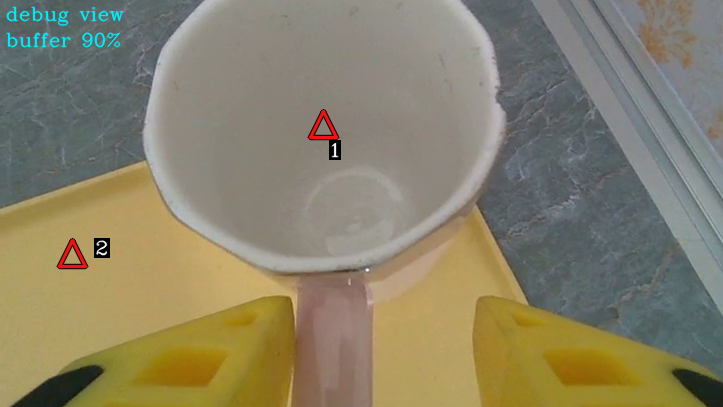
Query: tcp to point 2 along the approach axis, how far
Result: 91 millimeters
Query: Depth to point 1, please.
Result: 144 millimeters
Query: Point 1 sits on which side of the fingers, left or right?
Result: left
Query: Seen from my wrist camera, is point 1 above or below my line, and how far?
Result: 15 millimeters up
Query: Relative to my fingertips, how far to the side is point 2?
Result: 136 millimeters to the left
